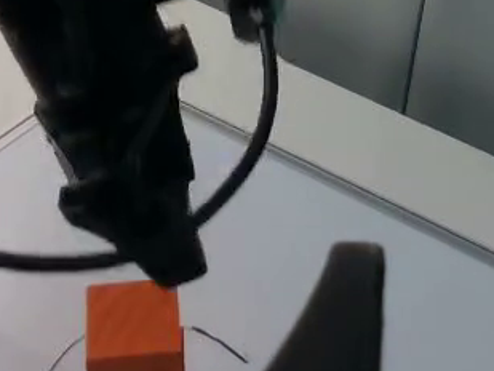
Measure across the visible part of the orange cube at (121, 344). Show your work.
Physical span ≈ 4.9 cm
Edges: (87, 344), (183, 344)
Span in the image = 183 − 87 = 96 px
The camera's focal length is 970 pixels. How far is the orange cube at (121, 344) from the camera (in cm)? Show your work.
Depth = focal length × physical span ÷ span in the image = 970 × 4.9 ÷ 96 = 49.5 cm
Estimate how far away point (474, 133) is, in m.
0.935
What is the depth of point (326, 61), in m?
0.992
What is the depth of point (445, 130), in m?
0.954
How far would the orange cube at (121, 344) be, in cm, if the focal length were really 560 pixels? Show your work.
Depth = focal length × physical span ÷ span in the image = 560 × 4.9 ÷ 96 = 28.6 cm
